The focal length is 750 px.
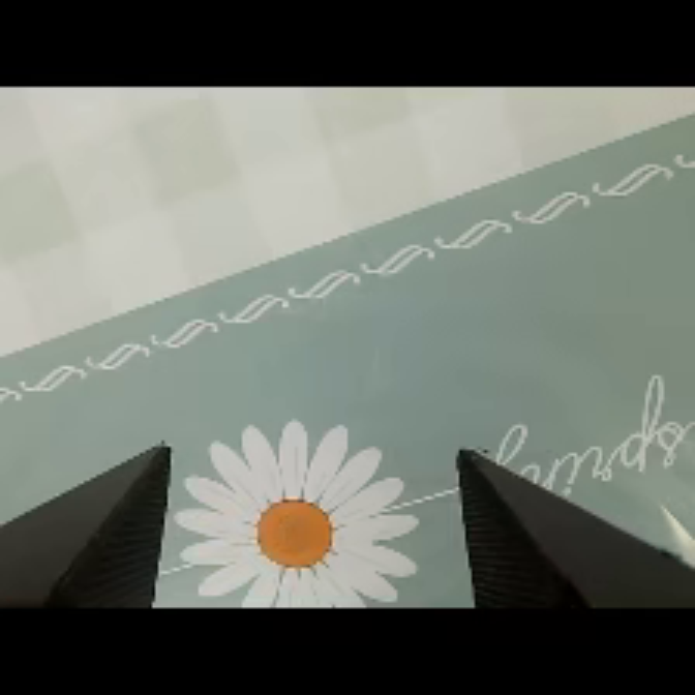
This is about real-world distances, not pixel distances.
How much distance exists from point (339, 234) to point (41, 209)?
0.452ft

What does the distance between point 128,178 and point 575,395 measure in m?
0.228

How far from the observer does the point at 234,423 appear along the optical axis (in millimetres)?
361

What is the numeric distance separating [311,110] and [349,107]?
16mm

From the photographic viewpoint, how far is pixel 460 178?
1.071ft

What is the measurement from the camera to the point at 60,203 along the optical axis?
0.342m

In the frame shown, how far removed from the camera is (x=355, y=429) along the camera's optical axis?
357mm

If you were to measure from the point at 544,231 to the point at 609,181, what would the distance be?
1.33 inches

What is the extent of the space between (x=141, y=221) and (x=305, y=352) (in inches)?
3.79

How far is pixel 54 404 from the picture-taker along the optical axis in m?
0.367

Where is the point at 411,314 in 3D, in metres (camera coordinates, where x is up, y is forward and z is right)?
(0.020, 0.342, 0.040)

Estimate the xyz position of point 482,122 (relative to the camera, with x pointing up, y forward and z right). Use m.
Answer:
(0.102, 0.320, 0.068)

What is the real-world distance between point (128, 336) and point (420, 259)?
14.2 centimetres

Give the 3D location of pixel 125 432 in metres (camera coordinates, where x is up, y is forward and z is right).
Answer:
(-0.036, 0.367, -0.098)

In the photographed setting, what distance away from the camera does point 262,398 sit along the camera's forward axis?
0.357 metres

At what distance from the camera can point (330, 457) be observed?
362 mm

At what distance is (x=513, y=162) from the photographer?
323 mm

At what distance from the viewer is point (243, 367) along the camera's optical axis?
1.162ft
